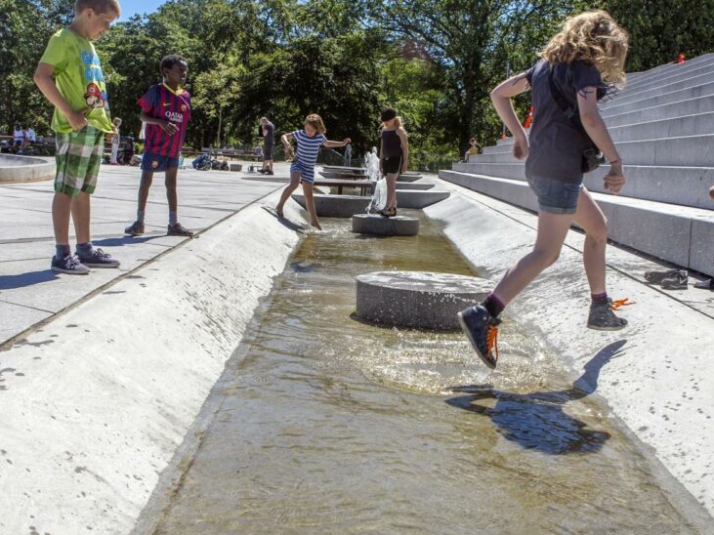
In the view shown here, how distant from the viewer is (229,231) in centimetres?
803

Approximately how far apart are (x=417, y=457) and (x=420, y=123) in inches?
2288

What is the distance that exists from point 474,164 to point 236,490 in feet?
87.7

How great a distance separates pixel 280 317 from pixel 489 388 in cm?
206

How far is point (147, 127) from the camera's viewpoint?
24.1 feet

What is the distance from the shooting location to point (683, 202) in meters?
8.17

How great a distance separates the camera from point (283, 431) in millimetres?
3421

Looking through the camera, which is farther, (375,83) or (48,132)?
(48,132)

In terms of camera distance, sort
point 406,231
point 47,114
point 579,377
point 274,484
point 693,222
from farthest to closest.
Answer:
point 47,114 → point 406,231 → point 693,222 → point 579,377 → point 274,484

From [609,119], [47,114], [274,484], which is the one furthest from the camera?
[47,114]

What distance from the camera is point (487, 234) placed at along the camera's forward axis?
1046cm

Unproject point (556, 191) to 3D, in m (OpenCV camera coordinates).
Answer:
(1.06, -0.40, 4.15)

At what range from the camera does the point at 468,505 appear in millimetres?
2804

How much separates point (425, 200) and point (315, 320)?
42.3ft

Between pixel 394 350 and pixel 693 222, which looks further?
pixel 693 222

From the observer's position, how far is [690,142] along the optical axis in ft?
30.0

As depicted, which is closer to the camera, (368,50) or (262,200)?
(262,200)

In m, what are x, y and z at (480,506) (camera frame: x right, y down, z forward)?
(0.43, 0.84, 2.81)

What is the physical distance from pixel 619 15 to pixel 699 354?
48.7m

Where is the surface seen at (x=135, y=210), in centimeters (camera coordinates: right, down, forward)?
(-297, -77, 1051)

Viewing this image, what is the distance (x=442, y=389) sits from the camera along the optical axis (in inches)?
166

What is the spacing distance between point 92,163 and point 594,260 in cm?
314

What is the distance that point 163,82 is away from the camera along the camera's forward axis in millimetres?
7450
